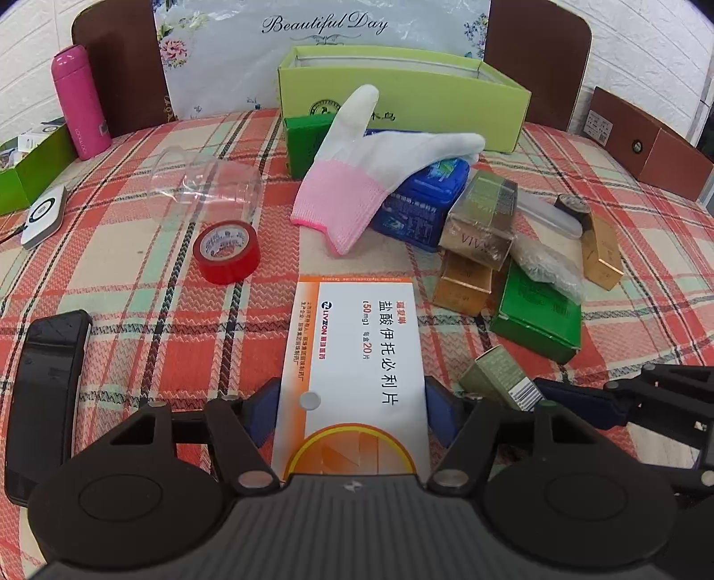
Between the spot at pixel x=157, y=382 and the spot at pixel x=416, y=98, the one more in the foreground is the spot at pixel x=157, y=382.
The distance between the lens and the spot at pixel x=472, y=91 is 28.5 centimetres.
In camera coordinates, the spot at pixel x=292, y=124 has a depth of 24.0 centimetres.
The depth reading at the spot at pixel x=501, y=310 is 18.1 centimetres.
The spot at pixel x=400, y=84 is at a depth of 28.2 centimetres.
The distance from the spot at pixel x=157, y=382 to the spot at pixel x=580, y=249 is 35.2 centimetres.
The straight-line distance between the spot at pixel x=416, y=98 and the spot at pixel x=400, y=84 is 2.3 centimetres.
